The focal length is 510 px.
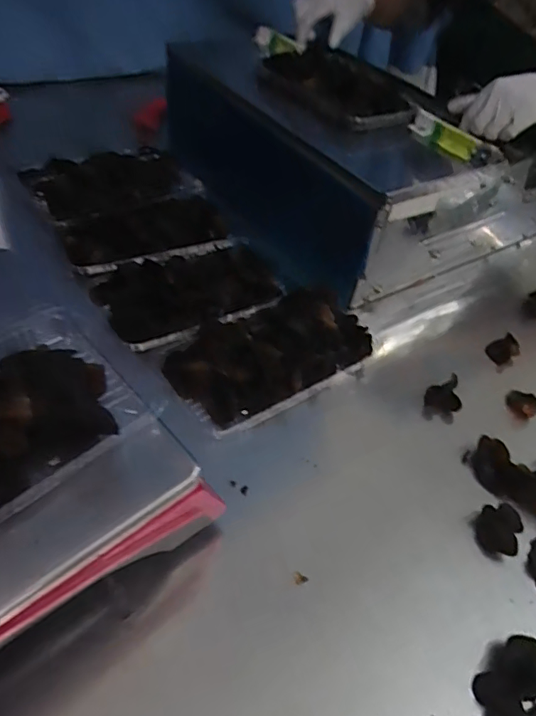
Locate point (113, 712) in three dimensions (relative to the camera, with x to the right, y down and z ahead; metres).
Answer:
(-0.099, 0.227, 0.330)

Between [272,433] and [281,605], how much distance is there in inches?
5.93

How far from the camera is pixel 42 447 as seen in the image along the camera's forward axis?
300mm

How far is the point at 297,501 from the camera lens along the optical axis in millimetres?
446

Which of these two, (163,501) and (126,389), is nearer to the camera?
(163,501)

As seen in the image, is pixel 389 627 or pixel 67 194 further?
pixel 67 194

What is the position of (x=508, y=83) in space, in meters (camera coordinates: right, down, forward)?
(0.295, -0.336, 0.630)

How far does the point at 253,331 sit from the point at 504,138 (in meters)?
0.39

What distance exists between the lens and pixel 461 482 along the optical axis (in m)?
0.48

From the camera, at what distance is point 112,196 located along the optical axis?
67.2cm

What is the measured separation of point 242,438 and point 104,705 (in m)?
0.23

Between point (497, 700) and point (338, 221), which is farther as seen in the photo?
point (338, 221)

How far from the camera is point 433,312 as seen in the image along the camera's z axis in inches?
26.33

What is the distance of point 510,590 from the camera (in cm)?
41.7

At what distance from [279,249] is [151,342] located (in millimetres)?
212

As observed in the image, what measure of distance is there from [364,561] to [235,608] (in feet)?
0.36

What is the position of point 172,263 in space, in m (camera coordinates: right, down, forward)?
(-0.119, -0.117, 0.640)

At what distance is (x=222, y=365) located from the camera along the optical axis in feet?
1.71

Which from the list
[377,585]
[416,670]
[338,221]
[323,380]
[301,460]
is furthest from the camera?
[338,221]

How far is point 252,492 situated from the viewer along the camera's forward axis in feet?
1.49

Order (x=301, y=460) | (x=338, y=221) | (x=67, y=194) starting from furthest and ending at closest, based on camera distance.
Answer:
(x=67, y=194)
(x=338, y=221)
(x=301, y=460)

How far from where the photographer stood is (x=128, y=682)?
0.34m

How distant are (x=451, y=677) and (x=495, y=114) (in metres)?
0.61
